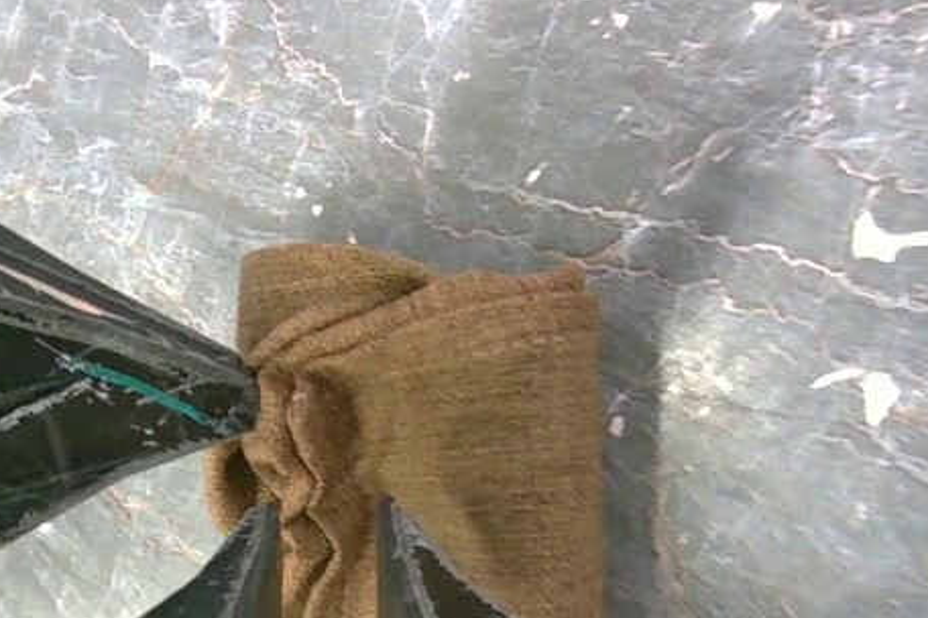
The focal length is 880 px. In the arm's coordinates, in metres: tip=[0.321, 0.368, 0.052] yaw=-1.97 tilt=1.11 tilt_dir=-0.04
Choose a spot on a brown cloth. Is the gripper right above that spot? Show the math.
Brown cloth: at (428, 373)
Going straight down, the gripper lands at: (449, 523)
Error right in the image ≈ 0.010 m (as if seen from straight overhead; perspective puts the point's pixel left of the landing spot)
Error up in the image ≈ 0.027 m
Image right, in the arm's axes = (cos(yaw), sin(yaw)) = (cos(-1.97), sin(-1.97)) = (-0.389, -0.921)
Image up, in the arm's axes = (-sin(yaw), cos(yaw)) = (0.921, -0.389)
Move = error right × image right + error up × image up = 0.010 × (-0.389, -0.921) + 0.027 × (0.921, -0.389) = (0.021, -0.020) m
New position = tip + move = (0.321, 0.368) + (0.021, -0.020) = (0.342, 0.348) m
Length of the move = √(0.021² + (-0.020)²) = 0.029 m
Lined up (within 0.02 m)? 0.029 ≥ 0.02, so no
